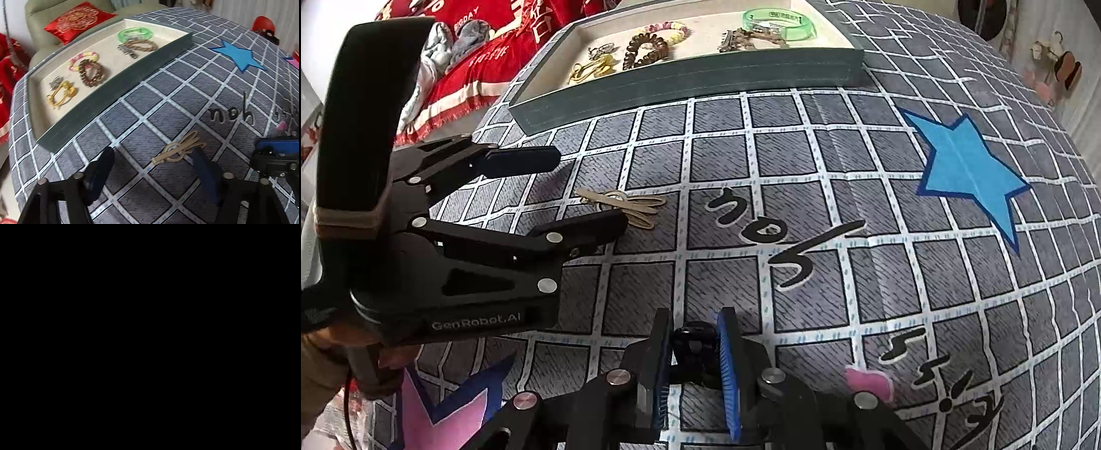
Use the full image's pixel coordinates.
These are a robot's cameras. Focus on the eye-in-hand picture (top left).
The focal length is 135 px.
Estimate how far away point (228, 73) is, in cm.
18.5
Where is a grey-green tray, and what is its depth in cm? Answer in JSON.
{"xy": [108, 99], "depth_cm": 15.5}
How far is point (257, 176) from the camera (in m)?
0.10
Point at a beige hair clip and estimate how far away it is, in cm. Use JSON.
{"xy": [180, 147], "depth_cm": 12.4}
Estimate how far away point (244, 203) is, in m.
0.09
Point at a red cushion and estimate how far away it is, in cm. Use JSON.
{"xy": [80, 19], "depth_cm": 61.5}
